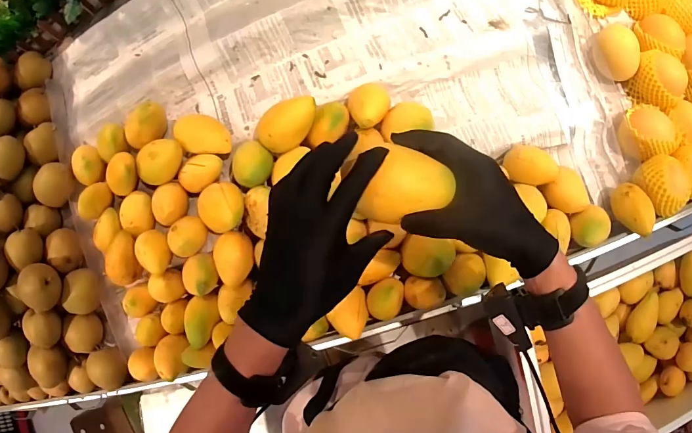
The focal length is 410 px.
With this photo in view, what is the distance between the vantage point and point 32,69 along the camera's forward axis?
589 mm

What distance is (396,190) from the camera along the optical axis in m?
0.342

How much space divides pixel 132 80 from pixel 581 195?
77.5 cm

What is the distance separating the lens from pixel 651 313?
65.0 centimetres

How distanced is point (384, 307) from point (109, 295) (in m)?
0.515

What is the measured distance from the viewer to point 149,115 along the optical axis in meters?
0.567

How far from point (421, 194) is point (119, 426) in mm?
2057

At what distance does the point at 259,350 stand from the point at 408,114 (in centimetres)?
38.3

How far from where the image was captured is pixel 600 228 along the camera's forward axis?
1.688ft

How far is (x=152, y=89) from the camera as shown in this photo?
0.634 metres

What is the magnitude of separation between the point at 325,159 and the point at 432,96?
36.1 cm

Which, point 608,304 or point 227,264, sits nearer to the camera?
point 227,264

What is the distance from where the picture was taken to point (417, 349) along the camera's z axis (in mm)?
573

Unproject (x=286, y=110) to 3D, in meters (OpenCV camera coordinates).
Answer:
(-0.080, -0.147, 0.544)

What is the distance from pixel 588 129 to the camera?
0.608 meters

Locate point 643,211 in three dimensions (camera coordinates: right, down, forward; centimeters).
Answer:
(46.4, -1.9, 50.9)

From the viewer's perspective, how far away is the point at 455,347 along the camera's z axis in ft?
1.751

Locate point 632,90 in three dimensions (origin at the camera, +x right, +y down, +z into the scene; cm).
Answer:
(51.4, -23.6, 57.1)

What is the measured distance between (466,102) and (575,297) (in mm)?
384
